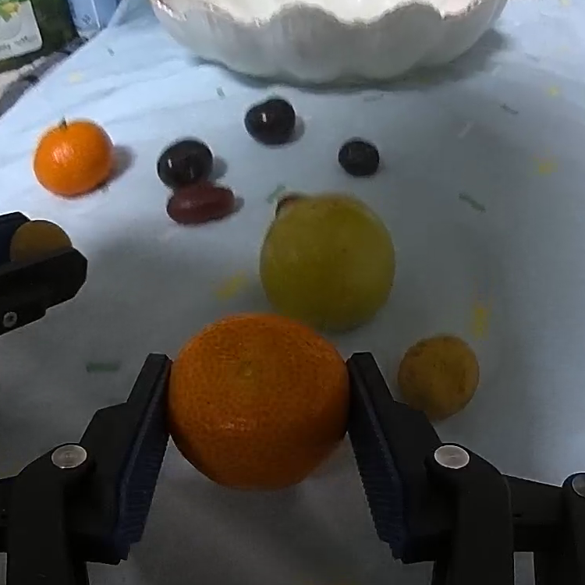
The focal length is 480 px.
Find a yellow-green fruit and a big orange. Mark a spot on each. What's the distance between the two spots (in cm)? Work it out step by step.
Yellow-green fruit: pixel (327, 262), depth ≈ 15.3 cm
Big orange: pixel (258, 398), depth ≈ 9.5 cm
Difference across the image ≈ 3.3 cm
Depth difference = 15.3 - 9.5 = 5.8 cm
Total distance = √(difference across the image² + depth difference²) = √(3.3² + 5.8²) = 6.7 cm
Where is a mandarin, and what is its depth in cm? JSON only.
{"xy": [73, 157], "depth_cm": 24.1}
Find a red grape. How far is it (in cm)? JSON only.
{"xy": [200, 202], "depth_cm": 22.1}
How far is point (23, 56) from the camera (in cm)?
45.6
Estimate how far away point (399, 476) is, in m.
0.073
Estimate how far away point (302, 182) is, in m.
0.240
